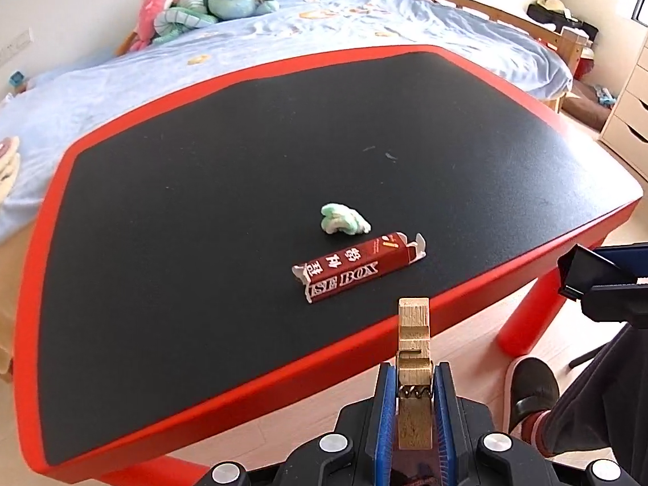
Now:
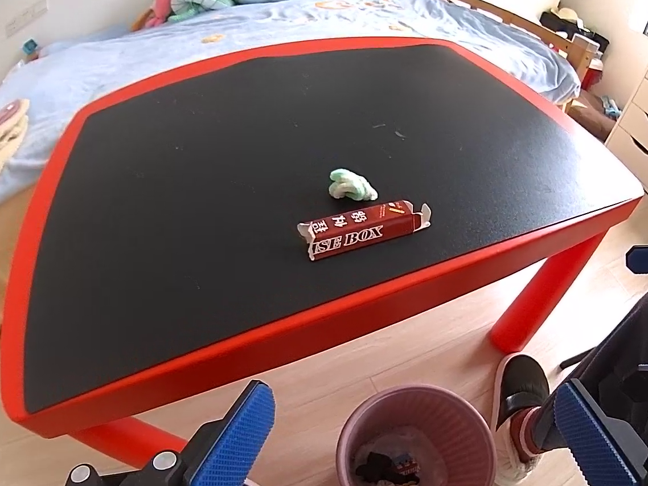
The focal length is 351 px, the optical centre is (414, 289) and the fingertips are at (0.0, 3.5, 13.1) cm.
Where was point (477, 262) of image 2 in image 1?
[475, 289]
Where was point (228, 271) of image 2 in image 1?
[227, 319]
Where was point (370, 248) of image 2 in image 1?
[366, 285]
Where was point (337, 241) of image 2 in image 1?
[333, 281]
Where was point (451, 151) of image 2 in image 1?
[444, 171]
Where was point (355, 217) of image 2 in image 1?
[349, 256]
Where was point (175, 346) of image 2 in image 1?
[185, 396]
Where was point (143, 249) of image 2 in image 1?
[142, 298]
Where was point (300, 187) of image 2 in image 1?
[293, 225]
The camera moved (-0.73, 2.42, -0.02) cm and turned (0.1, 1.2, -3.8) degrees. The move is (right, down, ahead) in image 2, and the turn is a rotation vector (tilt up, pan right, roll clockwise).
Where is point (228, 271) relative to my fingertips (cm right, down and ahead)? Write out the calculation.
Same point in image 1: (227, 319)
Lens distortion: too large to triangulate
Depth by eye: about 21.0 cm
Right of the camera: about -12.4 cm
Down from the camera: about -1.2 cm
From the fingertips = (right, down, depth) - fingertips = (-12.4, -1.2, 21.0) - (0.0, 3.5, 13.1) = (-12.4, -4.7, 7.9) cm
Is that point where the fingertips would close? no
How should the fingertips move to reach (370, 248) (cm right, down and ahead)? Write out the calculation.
Same point in image 1: (366, 285)
Lens distortion: small
Corrected for the turn = (366, 285) rotated by (-0.1, -1.2, 3.8) degrees = (359, 282)
Parallax in y = 282 - 248 = 34 px
Pixels from centre = 282 - 289 = -7 px
Depth = (focal length * move down - pixels from centre * move ahead) / parallax = (351 * 2.42 - (-7) * (-0.02)) / 34 = (849.42 - 0.14) / 34 = 849.28 / 34 = 25.0 cm
Right of the camera = (x - centre x) * depth / focal length = (370 - 414) * 25.0 / 351 = -3.1 cm
Down from the camera = (y - centre y) * depth / focal length = (248 - 289) * 25.0 / 351 = -2.9 cm
From the fingertips = (right, down, depth) - fingertips = (-3.1, -2.9, 25.0) - (0.0, 3.5, 13.1) = (-3.1, -6.4, 11.9) cm
Is that point where the fingertips would close? no
